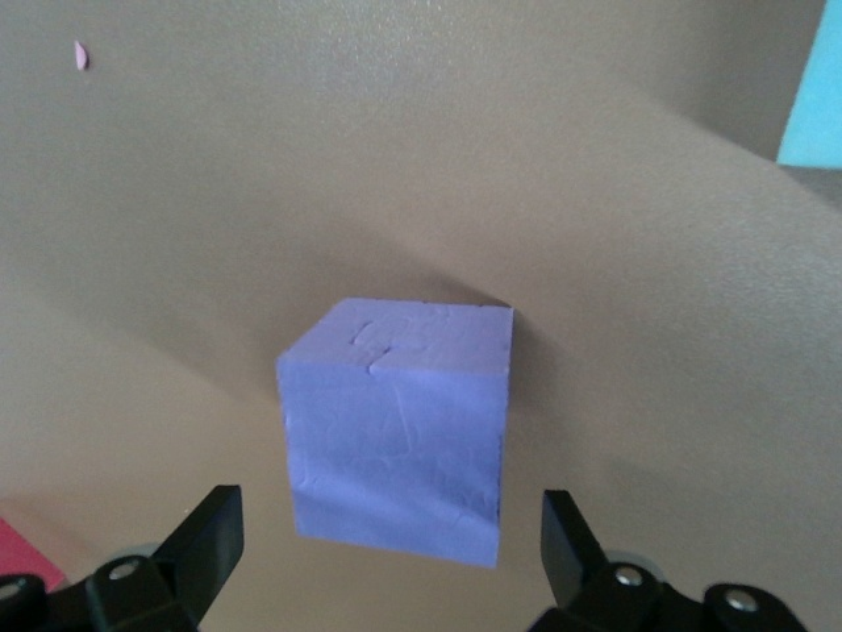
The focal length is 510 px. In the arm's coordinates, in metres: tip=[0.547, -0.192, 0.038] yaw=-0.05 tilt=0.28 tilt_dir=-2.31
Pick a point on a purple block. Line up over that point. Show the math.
Purple block: pixel (396, 385)
Spot straight below the gripper: (393, 514)
Offset right in the picture ≈ 0.006 m
Offset up in the picture ≈ 0.053 m
Picture right, in the arm's axes = (cos(yaw), sin(yaw)) = (cos(-0.05), sin(-0.05)) = (0.999, -0.050)
Picture up, in the arm's axes = (-sin(yaw), cos(yaw)) = (0.050, 0.999)
Move = offset right × picture right + offset up × picture up = 0.006 × (0.999, -0.050) + 0.053 × (0.050, 0.999) = (0.009, 0.053) m
Goal = tip + move = (0.547, -0.192) + (0.009, 0.053) = (0.556, -0.139) m
Length of the move = √(0.009² + 0.053²) = 0.054 m
Lined up to begin with (within 0.02 m)? 0.054 ≥ 0.02, so no
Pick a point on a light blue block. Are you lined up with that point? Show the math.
Light blue block: pixel (811, 144)
Spot straight below the gripper: (393, 514)
Offset right in the picture ≈ 0.112 m
Offset up in the picture ≈ 0.112 m
Picture right, in the arm's axes = (cos(yaw), sin(yaw)) = (cos(-0.05), sin(-0.05)) = (0.999, -0.050)
Picture up, in the arm's axes = (-sin(yaw), cos(yaw)) = (0.050, 0.999)
Move = offset right × picture right + offset up × picture up = 0.112 × (0.999, -0.050) + 0.112 × (0.050, 0.999) = (0.117, 0.106) m
Goal = tip + move = (0.547, -0.192) + (0.117, 0.106) = (0.664, -0.086) m
Length of the move = √(0.117² + 0.106²) = 0.158 m
Lined up (within 0.02 m)? 0.158 ≥ 0.02, so no
